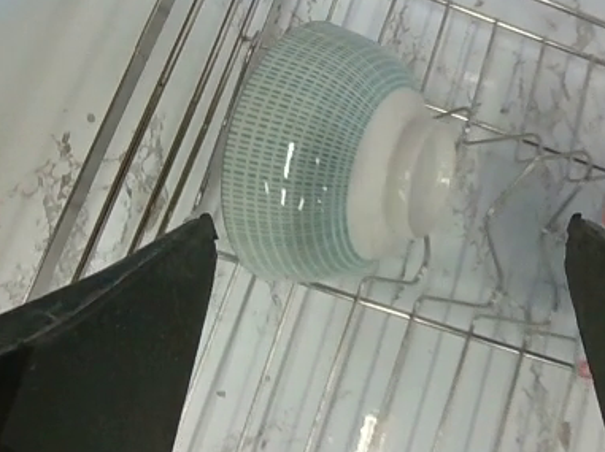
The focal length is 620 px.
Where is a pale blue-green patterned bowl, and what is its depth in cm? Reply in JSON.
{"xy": [308, 100], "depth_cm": 22.2}
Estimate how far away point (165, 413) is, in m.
0.12
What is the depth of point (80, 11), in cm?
33.9
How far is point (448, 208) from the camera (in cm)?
35.3
